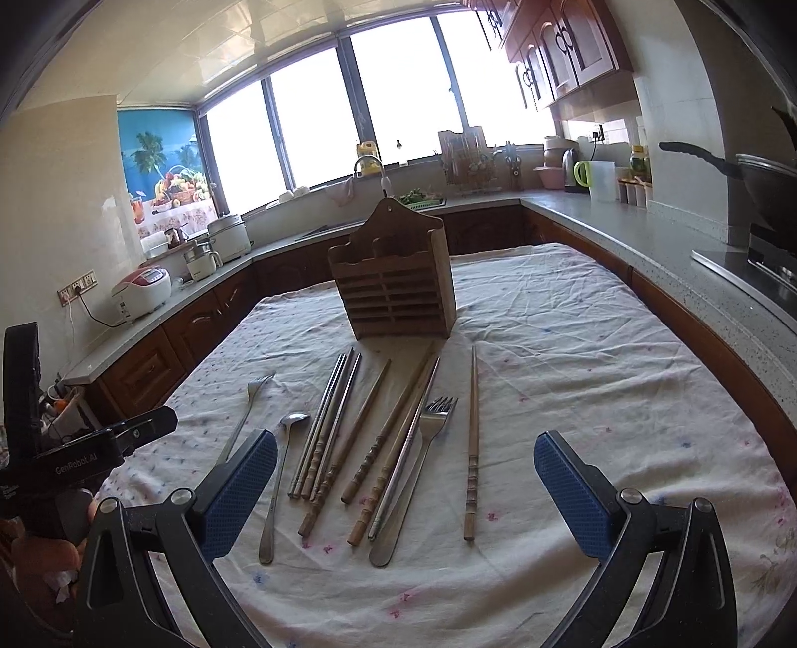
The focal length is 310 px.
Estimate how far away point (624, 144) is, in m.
0.89
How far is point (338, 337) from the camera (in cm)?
47.1
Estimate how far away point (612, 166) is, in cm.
79.4
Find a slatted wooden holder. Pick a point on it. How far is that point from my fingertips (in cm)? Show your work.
Where the fingertips would meet: at (407, 426), depth: about 12.9 cm
Slatted wooden holder: at (396, 294), depth: about 39.1 cm
Ahead = object depth - fingertip depth = 39.1 - 12.9 = 26.2 cm
Right of the fingertips: about -1.2 cm
Down from the fingertips: about -9.8 cm
Total distance = sqrt(ahead^2 + right^2 + down^2) = sqrt(26.2^2 + (-1.2)^2 + (-9.8)^2) = 28.0 cm
